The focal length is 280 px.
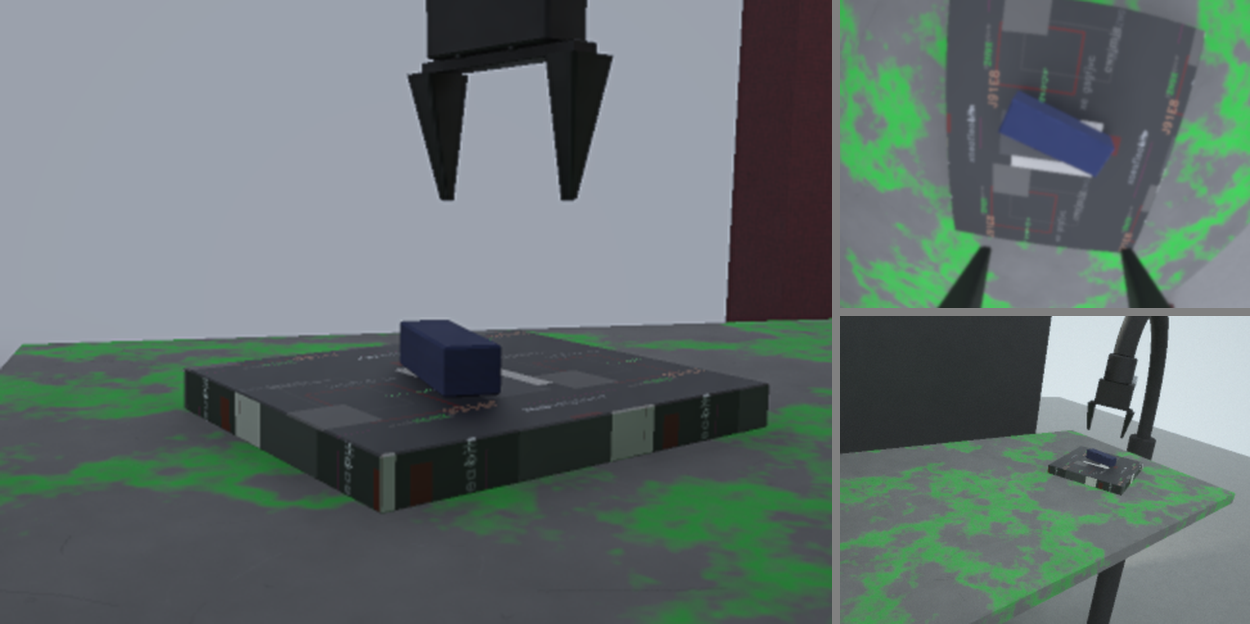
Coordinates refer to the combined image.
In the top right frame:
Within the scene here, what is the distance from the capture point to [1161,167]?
0.695 feet

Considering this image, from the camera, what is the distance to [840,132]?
0.805 ft

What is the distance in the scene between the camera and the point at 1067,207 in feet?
0.777

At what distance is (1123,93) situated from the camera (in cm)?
18.7

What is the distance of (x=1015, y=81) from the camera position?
0.623ft

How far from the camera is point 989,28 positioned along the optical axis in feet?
0.569

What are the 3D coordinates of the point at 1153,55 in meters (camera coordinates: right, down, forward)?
(0.074, -0.068, 0.173)

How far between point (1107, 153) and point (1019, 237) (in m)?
0.129

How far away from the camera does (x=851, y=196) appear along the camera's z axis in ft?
0.939

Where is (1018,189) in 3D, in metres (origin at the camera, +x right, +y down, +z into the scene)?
(-0.023, 0.030, 0.232)

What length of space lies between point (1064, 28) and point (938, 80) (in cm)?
11.2

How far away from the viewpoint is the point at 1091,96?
191 mm
